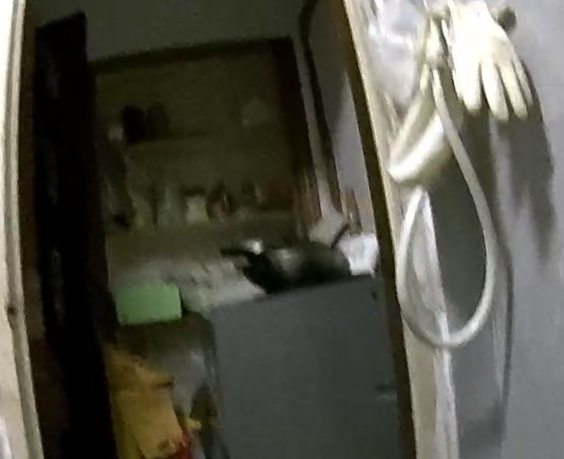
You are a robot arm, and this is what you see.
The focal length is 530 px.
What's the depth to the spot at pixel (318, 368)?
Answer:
Roughly 118.4 cm.
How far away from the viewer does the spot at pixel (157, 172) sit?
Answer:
Roughly 218.6 cm.
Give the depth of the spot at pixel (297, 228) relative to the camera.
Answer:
Roughly 217.6 cm.
